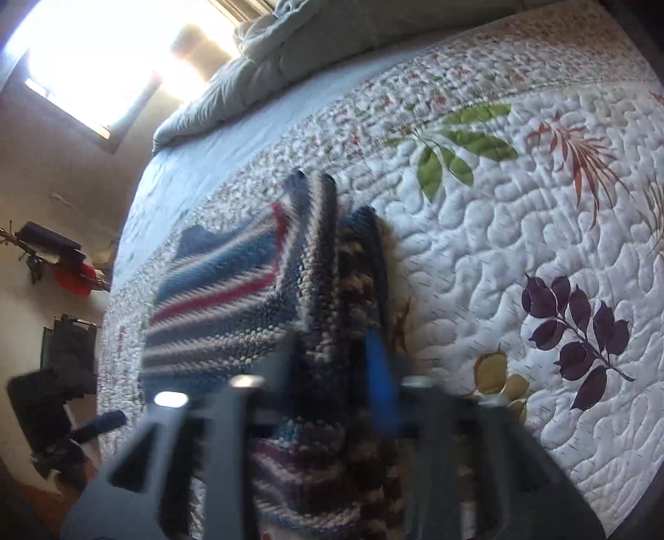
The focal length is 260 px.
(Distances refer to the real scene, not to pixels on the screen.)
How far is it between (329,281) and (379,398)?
0.223ft

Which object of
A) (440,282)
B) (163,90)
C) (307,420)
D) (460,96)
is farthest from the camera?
(163,90)

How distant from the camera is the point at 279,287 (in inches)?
5.51

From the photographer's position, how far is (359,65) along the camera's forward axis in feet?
1.029

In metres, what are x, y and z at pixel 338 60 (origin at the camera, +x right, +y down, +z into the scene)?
(0.009, -0.406, 0.361)

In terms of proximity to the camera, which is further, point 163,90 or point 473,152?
point 163,90

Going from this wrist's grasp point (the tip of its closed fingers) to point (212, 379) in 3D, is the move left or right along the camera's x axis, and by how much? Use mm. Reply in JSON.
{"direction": "left", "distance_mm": 76}

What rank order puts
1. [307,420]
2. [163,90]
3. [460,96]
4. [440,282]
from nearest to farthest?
[307,420] < [440,282] < [460,96] < [163,90]

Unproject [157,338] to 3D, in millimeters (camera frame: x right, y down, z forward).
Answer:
(-151, 57, 175)

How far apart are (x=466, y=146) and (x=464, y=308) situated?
0.130 m

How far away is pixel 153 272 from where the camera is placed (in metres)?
0.518

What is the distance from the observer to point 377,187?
0.206m

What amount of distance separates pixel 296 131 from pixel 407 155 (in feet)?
0.664

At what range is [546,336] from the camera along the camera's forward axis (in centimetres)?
10.3

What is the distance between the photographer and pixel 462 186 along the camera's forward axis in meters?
0.161

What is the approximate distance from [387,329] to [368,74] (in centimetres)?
34.8

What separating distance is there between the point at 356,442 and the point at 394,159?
8.42 inches

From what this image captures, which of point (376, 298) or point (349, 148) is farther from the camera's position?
point (349, 148)

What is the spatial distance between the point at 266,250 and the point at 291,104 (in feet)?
1.266

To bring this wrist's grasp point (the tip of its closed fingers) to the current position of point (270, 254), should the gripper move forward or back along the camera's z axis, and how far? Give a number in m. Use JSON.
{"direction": "forward", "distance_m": 0.033}

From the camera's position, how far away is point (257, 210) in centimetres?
30.3

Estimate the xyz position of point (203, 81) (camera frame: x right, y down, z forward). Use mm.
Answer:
(-874, -1283, 1177)

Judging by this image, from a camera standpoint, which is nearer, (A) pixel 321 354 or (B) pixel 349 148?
(A) pixel 321 354

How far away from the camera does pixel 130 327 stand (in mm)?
493

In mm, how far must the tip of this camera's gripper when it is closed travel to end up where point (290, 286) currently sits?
38

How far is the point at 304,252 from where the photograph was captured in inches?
5.52

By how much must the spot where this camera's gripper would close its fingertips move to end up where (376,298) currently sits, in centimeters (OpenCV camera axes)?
(2.5, -2.1, 2.5)
